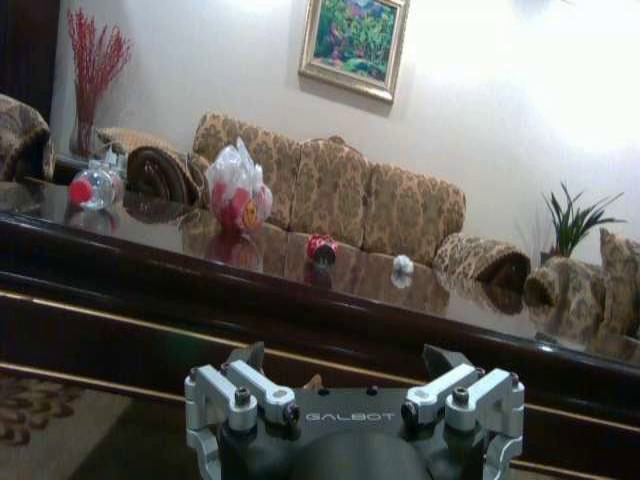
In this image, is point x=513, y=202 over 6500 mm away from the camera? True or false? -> False.
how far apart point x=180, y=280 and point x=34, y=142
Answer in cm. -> 113 cm.
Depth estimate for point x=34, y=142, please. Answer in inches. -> 47 in.
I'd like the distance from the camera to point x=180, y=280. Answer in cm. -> 53 cm.
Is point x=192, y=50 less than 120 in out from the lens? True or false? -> True.
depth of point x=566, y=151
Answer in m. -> 2.76 m.
